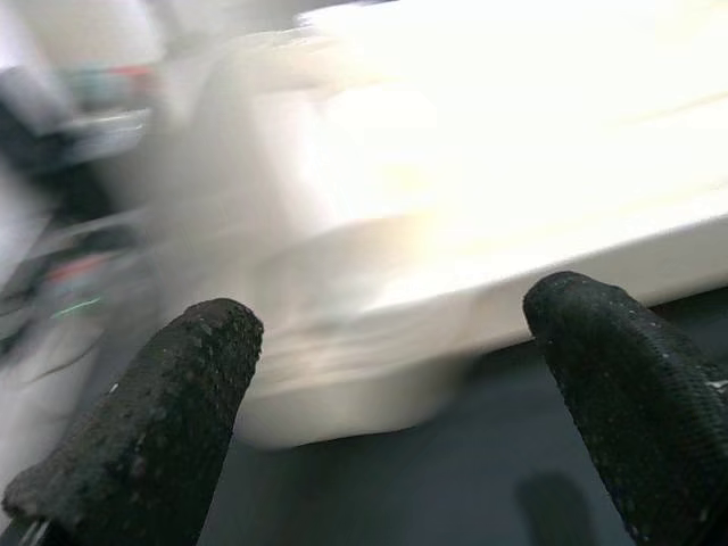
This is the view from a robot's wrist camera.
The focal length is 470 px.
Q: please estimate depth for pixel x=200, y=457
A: 7.4 centimetres.
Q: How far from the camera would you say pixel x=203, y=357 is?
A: 7.5 centimetres.
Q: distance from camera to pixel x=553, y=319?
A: 9.0 centimetres.
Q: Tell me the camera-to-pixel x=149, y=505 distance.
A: 6.0 centimetres.
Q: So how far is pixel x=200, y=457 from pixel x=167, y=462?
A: 1.1 centimetres.
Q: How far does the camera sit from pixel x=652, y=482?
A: 6.5 centimetres.
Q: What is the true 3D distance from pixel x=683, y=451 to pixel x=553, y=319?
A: 3.4 centimetres.
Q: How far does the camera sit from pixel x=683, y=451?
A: 6.0 centimetres.
